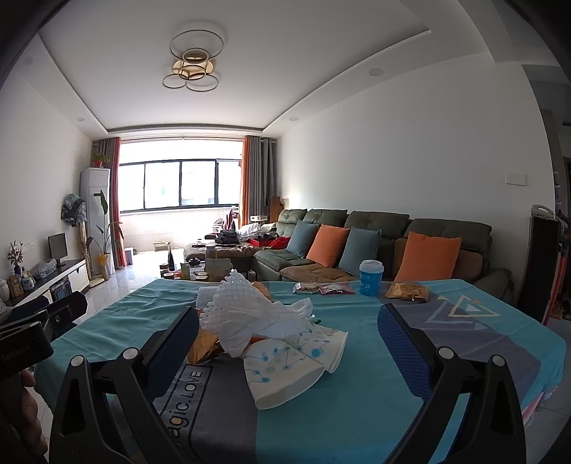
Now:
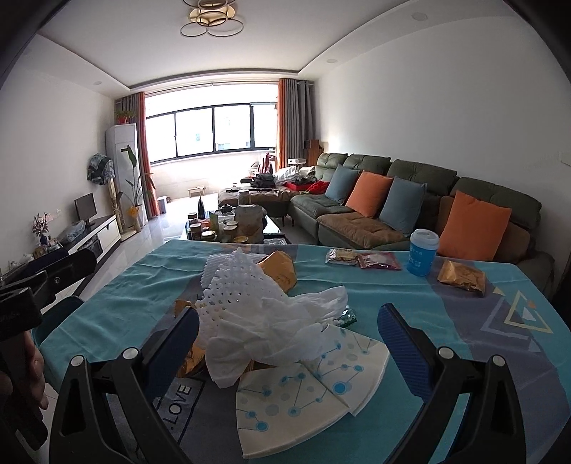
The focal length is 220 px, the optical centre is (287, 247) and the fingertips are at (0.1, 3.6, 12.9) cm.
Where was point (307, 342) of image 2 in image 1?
[288, 322]
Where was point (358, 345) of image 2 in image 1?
[324, 332]
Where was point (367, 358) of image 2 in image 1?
[331, 337]
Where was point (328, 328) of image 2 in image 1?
[301, 318]
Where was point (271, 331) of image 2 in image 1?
[264, 313]
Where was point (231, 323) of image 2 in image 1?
[236, 311]
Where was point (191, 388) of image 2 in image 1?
[201, 372]
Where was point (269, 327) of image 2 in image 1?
[262, 311]
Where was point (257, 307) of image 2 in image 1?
[252, 305]
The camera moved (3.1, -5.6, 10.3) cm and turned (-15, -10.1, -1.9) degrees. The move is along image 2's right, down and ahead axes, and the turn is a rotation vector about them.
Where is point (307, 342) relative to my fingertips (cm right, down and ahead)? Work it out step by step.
Match in image 1: (288, 322)
Lens distortion: small
Without the rotation = (288, 322) rotated by (15, 10.1, 1.9) degrees = (325, 263)
Shift in y = 263 - 342 = -79 px
Pixels from centre = 263 - 247 = 16 px
Depth = (focal length * move down - pixels from centre * move ahead) / shift = (220 * (-5.6) - 16 * 10.3) / (-79) = (-1232 - 164.8) / (-79) = -1396.8 / (-79) = 17.7 cm
Right of the camera: about 1.7 cm
Down from the camera: about 8.2 cm
From the fingertips = (right, down, depth) - fingertips = (1.7, 8.2, 17.7) - (0.1, 3.6, 12.9) = (1.6, 4.6, 4.8) cm
Would closing now pinch that exact spot? no
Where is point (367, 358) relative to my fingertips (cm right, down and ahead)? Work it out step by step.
Match in image 1: (331, 337)
Lens distortion: too large to triangulate
Depth by eye: about 18.1 cm
Right of the camera: about 7.7 cm
Down from the camera: about 10.5 cm
From the fingertips = (right, down, depth) - fingertips = (7.7, 10.5, 18.1) - (0.1, 3.6, 12.9) = (7.6, 6.9, 5.2) cm
Would closing now pinch that exact spot? no
